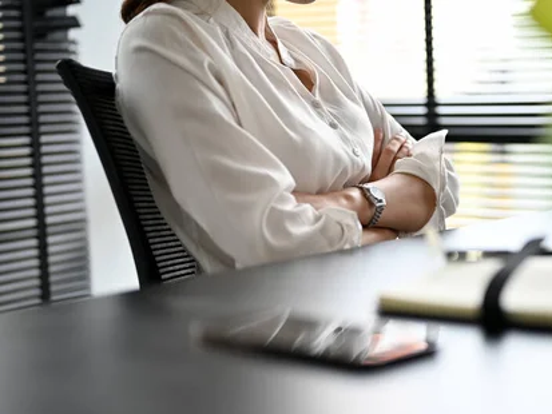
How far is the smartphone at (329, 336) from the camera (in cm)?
80.1
